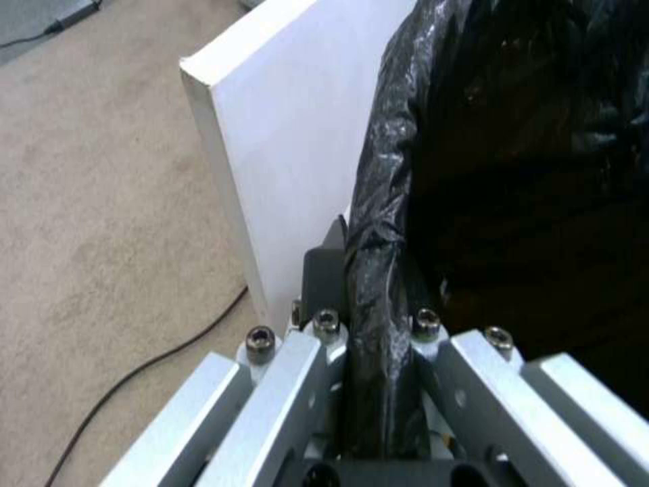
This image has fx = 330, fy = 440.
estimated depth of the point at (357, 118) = 13.0 inches
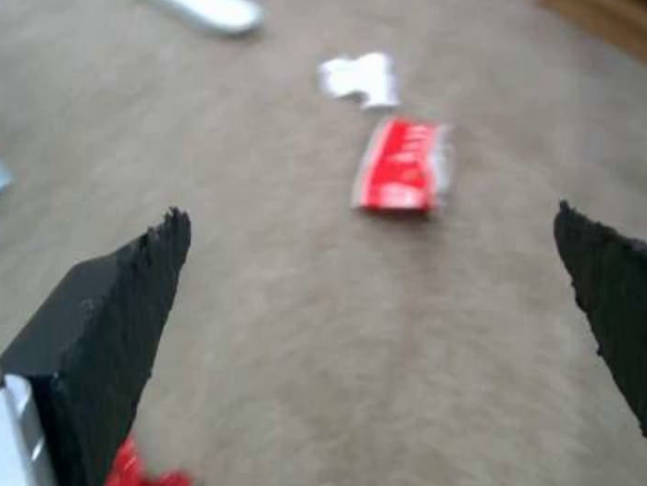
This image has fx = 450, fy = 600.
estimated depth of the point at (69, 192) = 17.4 inches
